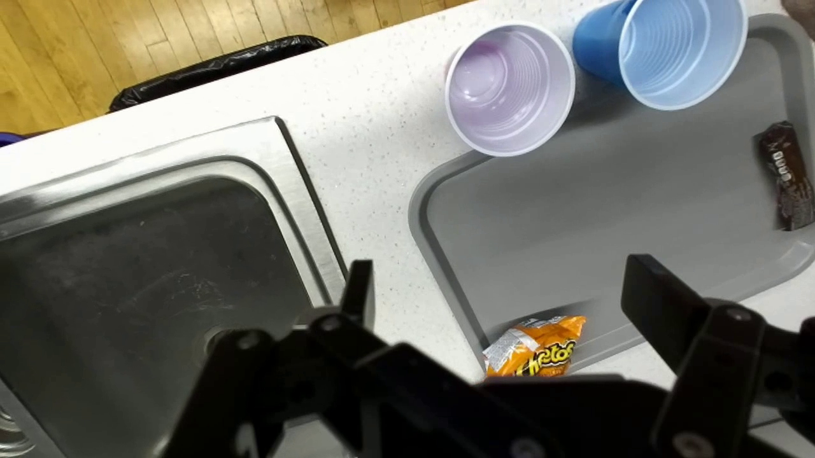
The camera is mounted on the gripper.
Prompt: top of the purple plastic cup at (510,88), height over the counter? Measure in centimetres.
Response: 11.8

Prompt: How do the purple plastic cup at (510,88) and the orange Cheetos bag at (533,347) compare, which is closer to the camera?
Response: purple plastic cup

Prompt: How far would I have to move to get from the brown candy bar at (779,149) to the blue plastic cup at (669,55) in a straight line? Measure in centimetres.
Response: 20.3

